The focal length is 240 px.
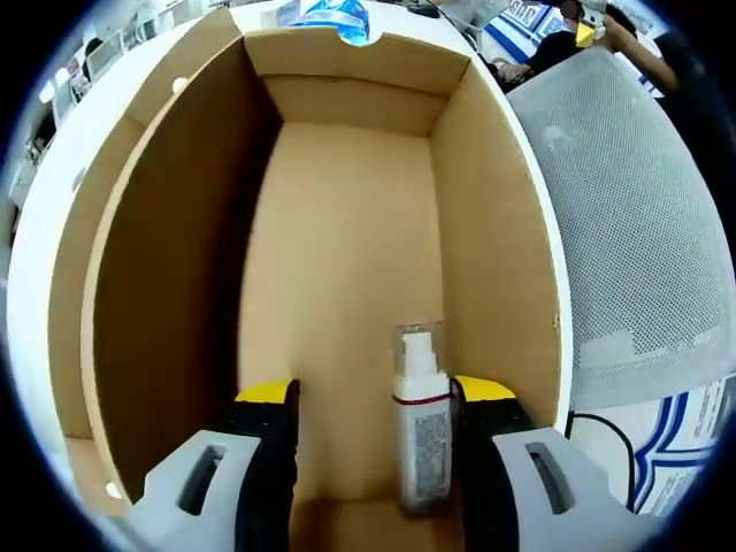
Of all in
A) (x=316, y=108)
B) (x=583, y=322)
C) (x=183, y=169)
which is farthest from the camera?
(x=583, y=322)

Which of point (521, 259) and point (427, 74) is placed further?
point (427, 74)

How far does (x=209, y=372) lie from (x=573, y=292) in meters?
0.327

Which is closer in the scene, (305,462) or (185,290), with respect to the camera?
(185,290)

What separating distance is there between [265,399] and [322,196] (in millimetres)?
126

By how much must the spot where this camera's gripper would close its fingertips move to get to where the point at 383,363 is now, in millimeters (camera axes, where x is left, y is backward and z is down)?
(-6, -13, 2)

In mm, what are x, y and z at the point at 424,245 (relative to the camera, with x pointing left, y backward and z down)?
(-32, -162, -20)

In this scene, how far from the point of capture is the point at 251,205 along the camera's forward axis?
14.1cm

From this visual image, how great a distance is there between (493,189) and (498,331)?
68 millimetres

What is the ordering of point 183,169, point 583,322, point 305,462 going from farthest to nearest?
point 583,322
point 305,462
point 183,169

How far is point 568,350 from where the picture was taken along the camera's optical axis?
6.2 cm

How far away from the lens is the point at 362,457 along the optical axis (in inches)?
4.68

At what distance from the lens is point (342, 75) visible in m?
0.123

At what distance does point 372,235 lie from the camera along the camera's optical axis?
0.155 m

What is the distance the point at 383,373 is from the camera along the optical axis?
0.136 metres

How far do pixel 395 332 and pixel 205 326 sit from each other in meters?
0.110

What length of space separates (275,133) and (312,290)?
0.424ft

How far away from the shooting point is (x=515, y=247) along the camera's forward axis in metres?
0.090

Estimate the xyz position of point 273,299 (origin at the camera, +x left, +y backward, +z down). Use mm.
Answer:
(60, -132, 14)

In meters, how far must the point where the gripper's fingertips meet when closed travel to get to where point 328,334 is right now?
0.032

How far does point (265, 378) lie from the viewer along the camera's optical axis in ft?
0.393

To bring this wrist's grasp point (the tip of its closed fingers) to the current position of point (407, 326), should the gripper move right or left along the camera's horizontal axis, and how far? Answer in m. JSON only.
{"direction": "right", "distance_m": 0.021}

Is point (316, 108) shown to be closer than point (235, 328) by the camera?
No

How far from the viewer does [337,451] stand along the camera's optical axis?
117 millimetres

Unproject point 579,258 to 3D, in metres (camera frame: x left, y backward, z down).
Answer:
(-0.227, -0.204, -0.019)

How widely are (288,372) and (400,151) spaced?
178 millimetres

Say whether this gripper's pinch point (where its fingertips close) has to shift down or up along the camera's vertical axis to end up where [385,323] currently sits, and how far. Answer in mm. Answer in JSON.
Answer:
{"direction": "up", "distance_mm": 21}
